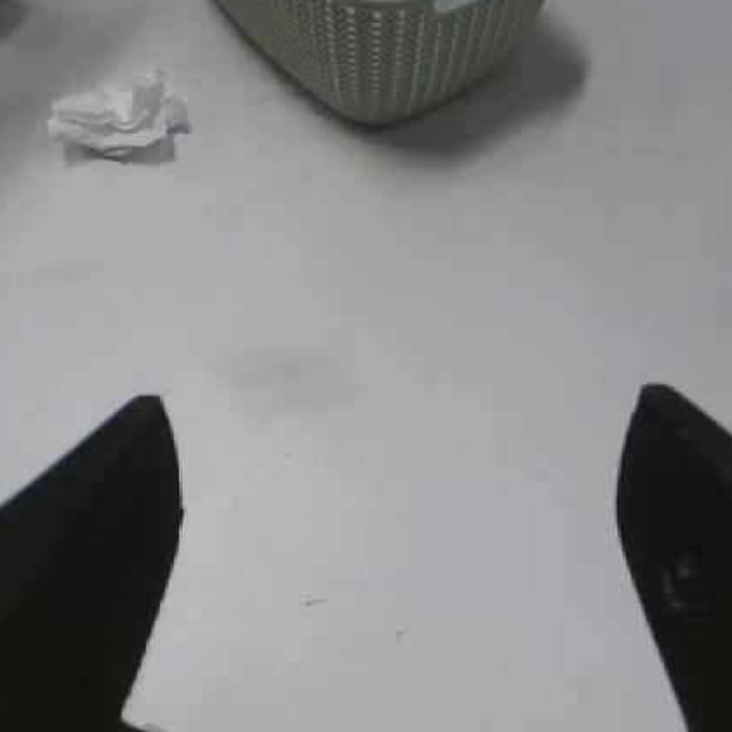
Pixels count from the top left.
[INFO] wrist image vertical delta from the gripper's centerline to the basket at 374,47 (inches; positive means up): 0.4
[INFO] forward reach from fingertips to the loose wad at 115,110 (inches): 13.0
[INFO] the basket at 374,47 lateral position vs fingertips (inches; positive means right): -0.3
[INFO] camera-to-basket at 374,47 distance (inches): 15.1
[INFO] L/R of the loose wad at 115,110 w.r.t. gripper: left
